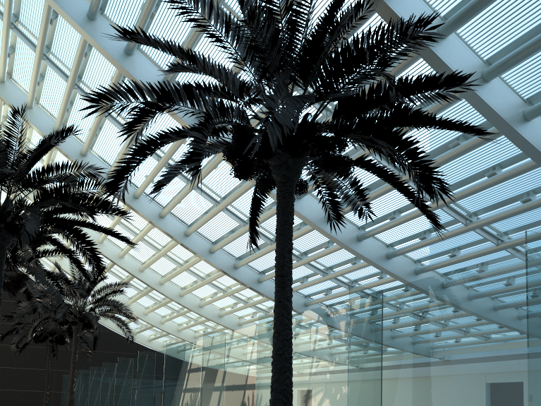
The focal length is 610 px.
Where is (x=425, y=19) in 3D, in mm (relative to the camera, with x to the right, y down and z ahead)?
(1711, -1966, 7262)

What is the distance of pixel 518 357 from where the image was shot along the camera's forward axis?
5.68 m

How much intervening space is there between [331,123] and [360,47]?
1583 mm

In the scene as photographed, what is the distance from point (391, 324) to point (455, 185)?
5.89 metres

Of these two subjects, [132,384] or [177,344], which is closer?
[177,344]

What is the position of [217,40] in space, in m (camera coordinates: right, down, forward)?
(-0.63, -1.90, 8.02)

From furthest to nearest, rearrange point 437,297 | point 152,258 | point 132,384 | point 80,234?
point 152,258 → point 132,384 → point 80,234 → point 437,297

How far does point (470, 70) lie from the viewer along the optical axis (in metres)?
9.71

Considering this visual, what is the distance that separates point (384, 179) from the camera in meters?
9.11

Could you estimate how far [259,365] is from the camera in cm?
993

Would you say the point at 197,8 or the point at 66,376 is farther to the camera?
the point at 66,376

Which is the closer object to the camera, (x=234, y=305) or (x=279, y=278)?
(x=279, y=278)

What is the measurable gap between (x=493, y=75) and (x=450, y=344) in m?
4.78

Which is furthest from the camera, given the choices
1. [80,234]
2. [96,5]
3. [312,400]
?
[96,5]

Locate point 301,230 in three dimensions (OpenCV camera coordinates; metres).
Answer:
(0.81, 0.72, 16.37)

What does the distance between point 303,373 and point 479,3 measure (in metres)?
5.80

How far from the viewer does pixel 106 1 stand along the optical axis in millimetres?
13970

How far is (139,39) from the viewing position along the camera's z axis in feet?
26.0

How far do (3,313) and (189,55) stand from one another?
101 feet

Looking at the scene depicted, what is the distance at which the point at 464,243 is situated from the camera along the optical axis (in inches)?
575

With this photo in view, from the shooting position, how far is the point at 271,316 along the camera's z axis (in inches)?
405

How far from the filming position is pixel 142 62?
1426cm

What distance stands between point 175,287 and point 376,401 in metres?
19.0
